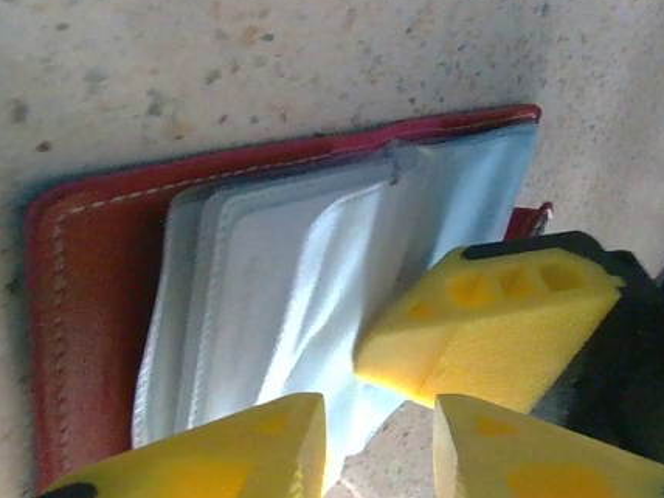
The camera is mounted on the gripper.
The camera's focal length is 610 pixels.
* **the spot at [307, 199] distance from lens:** 0.113 metres
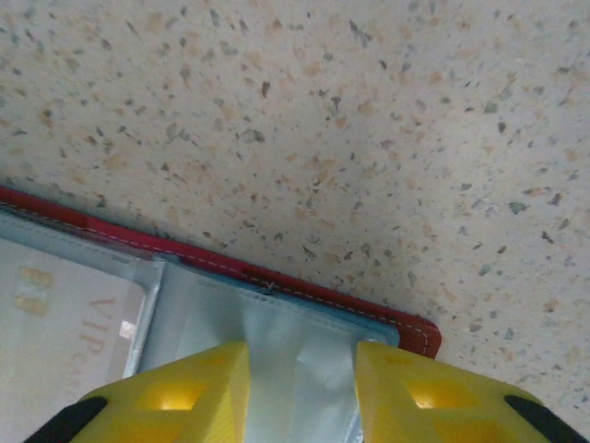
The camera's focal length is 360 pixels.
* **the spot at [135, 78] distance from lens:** 0.090 metres
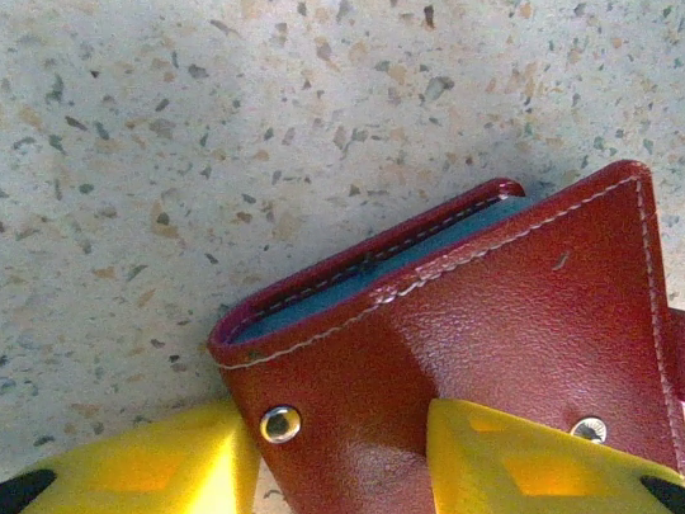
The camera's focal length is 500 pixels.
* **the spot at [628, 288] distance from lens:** 0.094 metres
